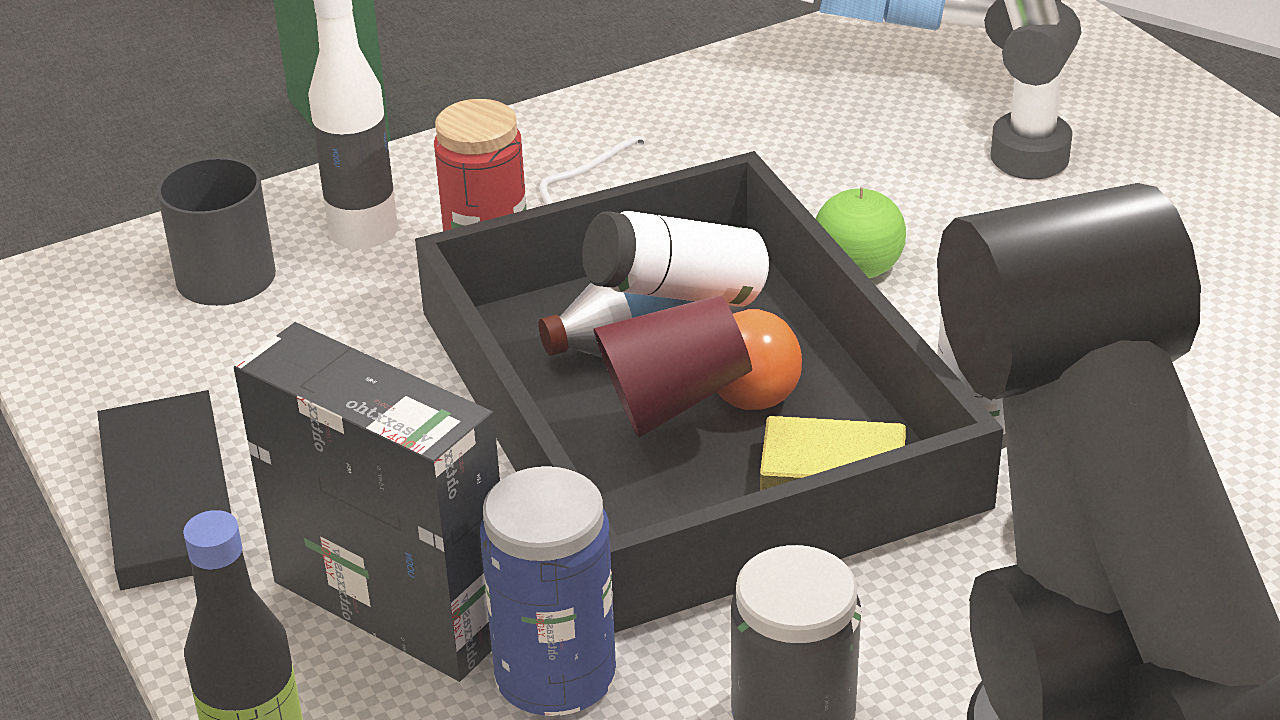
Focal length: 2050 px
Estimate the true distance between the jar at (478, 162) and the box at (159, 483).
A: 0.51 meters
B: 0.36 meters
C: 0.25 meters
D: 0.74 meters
B

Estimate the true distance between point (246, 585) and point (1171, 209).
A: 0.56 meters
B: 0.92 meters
A

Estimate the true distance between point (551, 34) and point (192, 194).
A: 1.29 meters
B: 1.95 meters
B

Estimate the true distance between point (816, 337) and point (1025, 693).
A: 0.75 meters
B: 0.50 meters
B

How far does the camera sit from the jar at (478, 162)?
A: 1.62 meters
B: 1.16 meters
A

